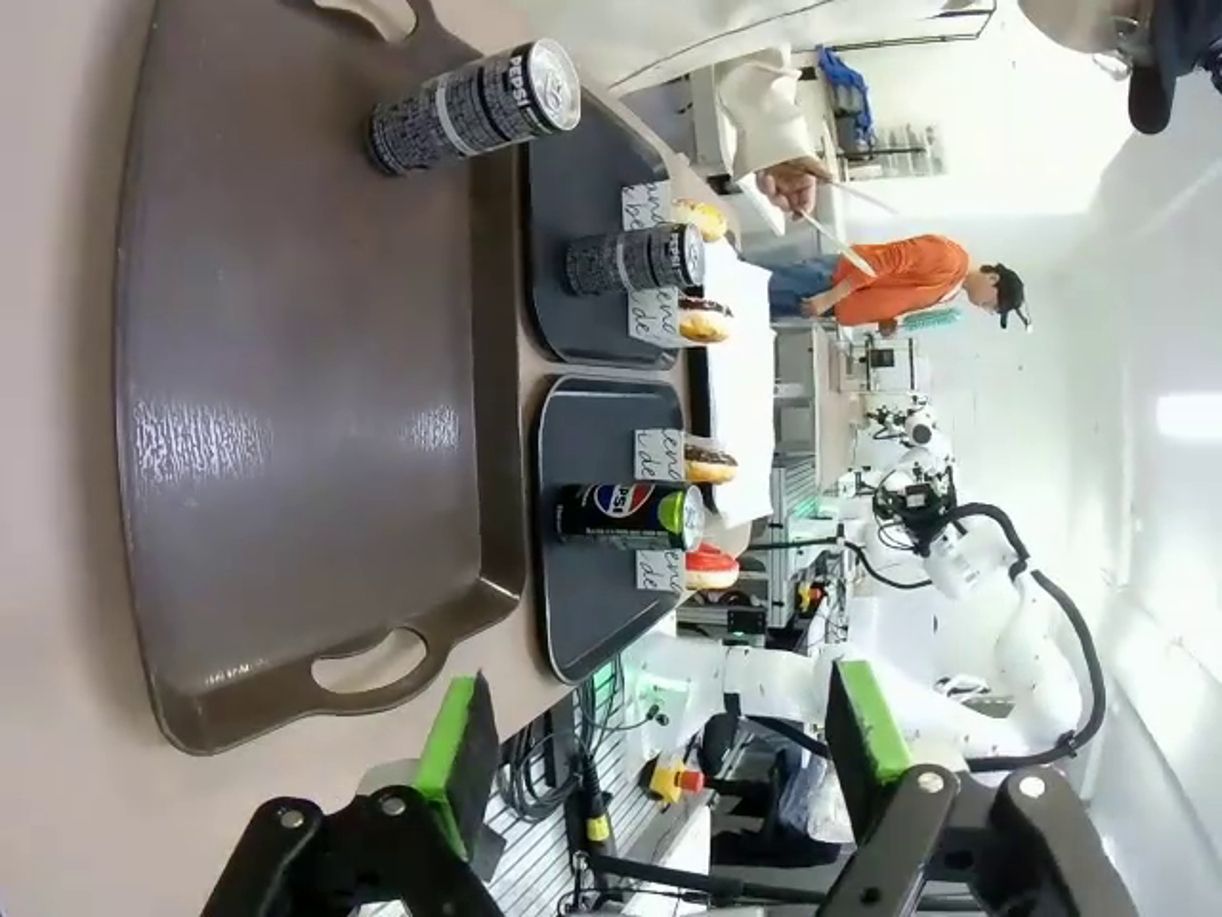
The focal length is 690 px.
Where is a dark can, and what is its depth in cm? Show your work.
Position in the image: (659, 514)
Endpoints: (556, 515), (703, 515)
Size in the image = 703 - 556 = 147 px
Real size ≈ 11.7 cm
Depth = focal length * real size / size in the image = 690 * 11.7 / 147 = 54.9 cm
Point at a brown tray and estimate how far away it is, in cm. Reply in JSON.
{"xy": [316, 344], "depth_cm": 32.7}
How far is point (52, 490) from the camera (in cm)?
20.2
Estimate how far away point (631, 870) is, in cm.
74.9
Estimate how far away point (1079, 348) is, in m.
3.777
